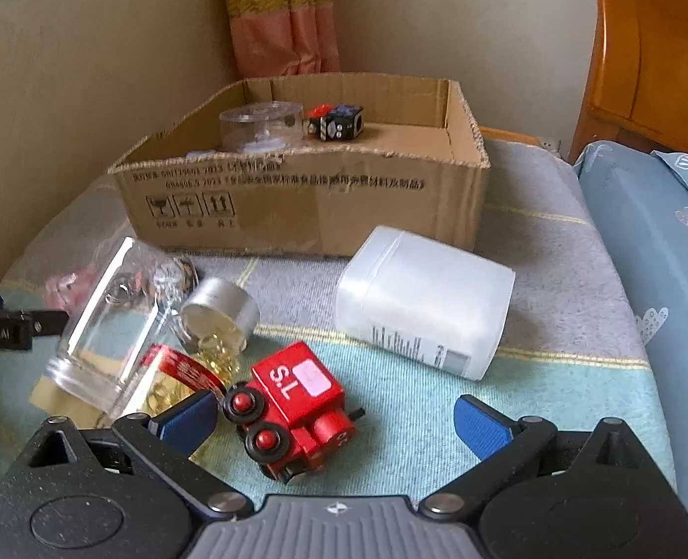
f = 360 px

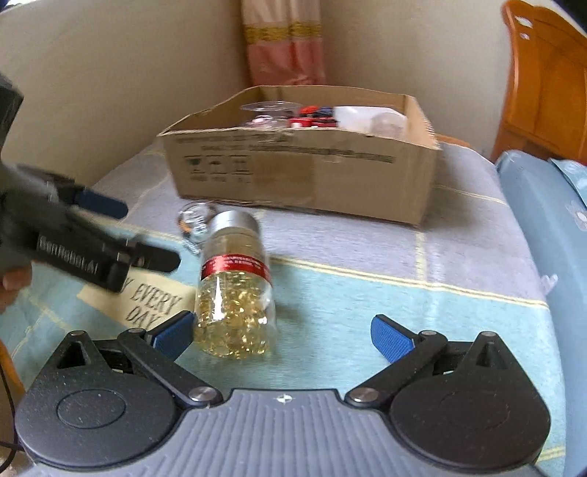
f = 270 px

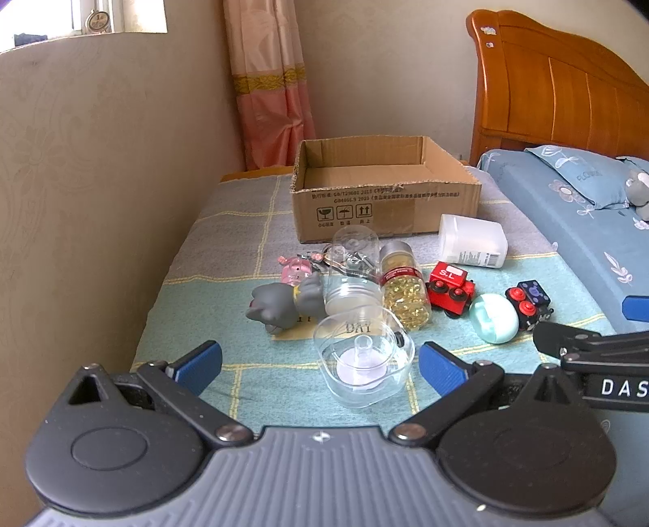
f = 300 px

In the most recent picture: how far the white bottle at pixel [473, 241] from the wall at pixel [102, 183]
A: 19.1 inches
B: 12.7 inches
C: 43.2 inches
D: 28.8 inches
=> A
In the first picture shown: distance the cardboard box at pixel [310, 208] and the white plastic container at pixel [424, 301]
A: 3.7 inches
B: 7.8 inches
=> A
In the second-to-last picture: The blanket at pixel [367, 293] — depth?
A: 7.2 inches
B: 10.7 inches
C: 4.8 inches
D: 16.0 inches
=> A
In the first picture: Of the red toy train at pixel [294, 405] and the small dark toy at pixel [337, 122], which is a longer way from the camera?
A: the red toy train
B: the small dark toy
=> B
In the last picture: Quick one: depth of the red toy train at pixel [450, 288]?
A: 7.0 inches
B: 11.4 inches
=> B
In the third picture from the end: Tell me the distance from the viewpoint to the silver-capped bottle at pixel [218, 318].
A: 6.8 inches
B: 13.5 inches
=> A
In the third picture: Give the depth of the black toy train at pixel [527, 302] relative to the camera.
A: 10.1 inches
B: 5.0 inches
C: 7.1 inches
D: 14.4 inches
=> A
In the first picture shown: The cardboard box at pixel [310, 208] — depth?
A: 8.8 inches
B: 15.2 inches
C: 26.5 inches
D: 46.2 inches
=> A
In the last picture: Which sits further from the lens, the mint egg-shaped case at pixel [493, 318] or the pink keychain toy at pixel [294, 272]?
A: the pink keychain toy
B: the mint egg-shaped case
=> A
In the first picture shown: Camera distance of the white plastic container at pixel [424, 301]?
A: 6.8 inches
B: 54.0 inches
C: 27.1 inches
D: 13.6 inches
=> A
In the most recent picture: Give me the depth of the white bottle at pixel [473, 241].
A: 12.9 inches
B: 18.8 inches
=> A
